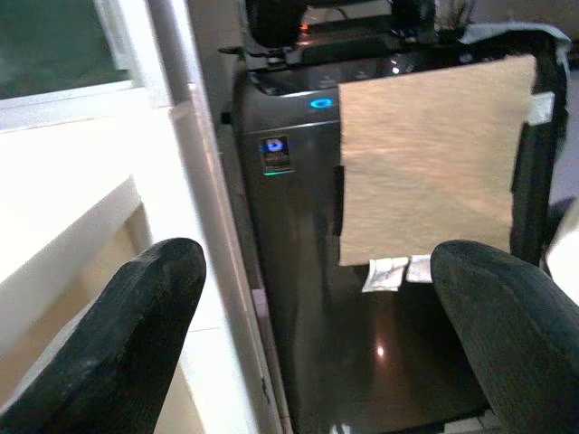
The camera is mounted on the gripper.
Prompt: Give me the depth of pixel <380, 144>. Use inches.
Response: approx. 20.4 in

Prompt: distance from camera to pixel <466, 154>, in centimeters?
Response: approx. 53.3 cm

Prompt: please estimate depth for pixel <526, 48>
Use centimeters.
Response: approx. 55.6 cm

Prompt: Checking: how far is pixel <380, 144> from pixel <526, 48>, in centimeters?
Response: approx. 28.1 cm

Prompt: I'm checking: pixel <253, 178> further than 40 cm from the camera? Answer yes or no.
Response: yes

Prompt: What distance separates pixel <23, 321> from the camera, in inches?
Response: approx. 8.7 in

